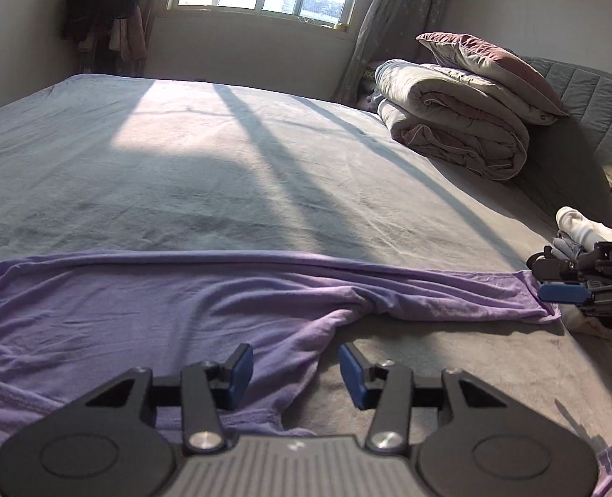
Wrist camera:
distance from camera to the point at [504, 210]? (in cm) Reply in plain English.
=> The image puts the point at [504, 210] at a depth of 65.6 centimetres.
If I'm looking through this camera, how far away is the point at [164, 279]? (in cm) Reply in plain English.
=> The range from the camera to the point at [164, 279] is 22.4 centimetres.
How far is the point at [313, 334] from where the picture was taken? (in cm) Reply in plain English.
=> The range from the camera to the point at [313, 334] is 20.8 centimetres.
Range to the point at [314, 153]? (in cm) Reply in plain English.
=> Seen from the camera, the point at [314, 153] lies at a depth of 58.3 centimetres.
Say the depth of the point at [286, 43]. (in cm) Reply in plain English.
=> The camera is separated from the point at [286, 43] by 195.1 centimetres.
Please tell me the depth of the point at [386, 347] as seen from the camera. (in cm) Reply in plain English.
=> Relative to the camera, the point at [386, 347] sits at a depth of 22.8 centimetres.
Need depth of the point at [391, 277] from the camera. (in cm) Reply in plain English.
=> The camera is separated from the point at [391, 277] by 30.3 centimetres.
